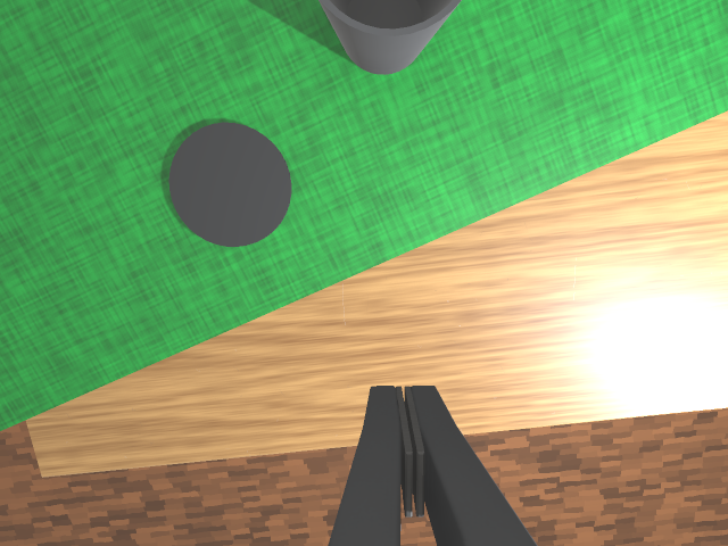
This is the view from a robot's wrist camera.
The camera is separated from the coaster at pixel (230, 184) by 11 inches.
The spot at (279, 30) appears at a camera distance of 10 inches.
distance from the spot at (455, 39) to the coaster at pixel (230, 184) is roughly 7 inches
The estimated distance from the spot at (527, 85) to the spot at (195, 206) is 10 inches.
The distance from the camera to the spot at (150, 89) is 10 inches.
